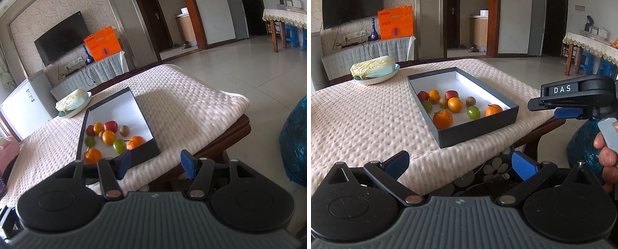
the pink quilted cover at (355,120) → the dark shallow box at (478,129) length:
30.5 cm
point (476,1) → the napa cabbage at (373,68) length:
366.9 cm
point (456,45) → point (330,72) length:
281.1 cm
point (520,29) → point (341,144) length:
326.1 cm
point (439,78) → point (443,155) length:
32.6 cm
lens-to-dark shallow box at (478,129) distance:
28.1 cm
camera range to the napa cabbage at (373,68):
51.0 cm
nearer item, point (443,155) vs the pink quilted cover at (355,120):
point (443,155)
